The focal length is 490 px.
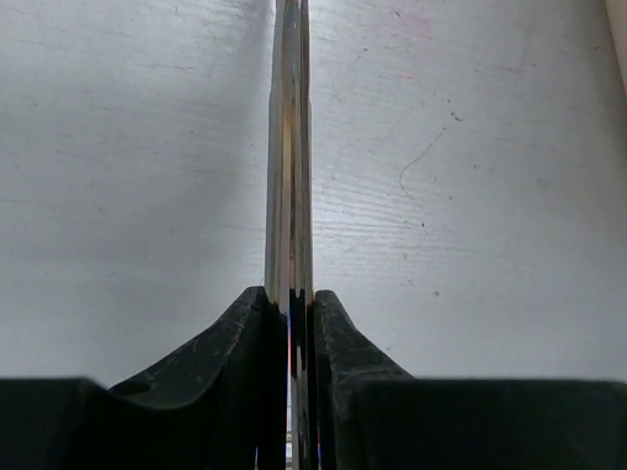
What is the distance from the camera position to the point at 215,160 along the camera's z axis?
203 mm

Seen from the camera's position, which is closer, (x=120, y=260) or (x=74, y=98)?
(x=74, y=98)

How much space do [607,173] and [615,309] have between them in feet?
0.275

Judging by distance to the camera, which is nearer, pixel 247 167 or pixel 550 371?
pixel 247 167

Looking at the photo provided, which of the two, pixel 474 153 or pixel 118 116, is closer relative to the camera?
pixel 118 116

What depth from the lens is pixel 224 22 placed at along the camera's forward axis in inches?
7.41

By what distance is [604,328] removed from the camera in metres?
0.281

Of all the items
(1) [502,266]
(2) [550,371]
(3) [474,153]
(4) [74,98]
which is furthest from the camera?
(2) [550,371]

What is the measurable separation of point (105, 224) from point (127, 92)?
5.5 centimetres

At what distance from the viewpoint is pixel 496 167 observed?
0.233m

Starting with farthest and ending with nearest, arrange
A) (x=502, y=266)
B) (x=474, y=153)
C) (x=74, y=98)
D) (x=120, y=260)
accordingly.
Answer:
(x=502, y=266)
(x=474, y=153)
(x=120, y=260)
(x=74, y=98)

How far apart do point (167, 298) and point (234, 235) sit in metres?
0.042

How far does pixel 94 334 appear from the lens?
0.706ft

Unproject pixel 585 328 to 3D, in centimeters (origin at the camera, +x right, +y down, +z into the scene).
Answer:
(15.7, 5.4, 27.8)

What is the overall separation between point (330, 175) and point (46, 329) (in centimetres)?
14.3

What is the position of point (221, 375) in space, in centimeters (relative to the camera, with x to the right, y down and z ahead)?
(-1.5, 2.3, 8.0)

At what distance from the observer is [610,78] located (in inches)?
9.10

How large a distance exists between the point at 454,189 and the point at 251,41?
0.114 m

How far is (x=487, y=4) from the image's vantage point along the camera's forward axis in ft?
0.682

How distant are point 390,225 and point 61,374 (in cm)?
16.7

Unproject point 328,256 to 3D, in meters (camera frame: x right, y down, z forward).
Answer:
(0.007, 0.010, 0.229)

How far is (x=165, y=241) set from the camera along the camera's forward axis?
209 millimetres

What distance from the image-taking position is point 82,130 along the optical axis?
18.9 cm
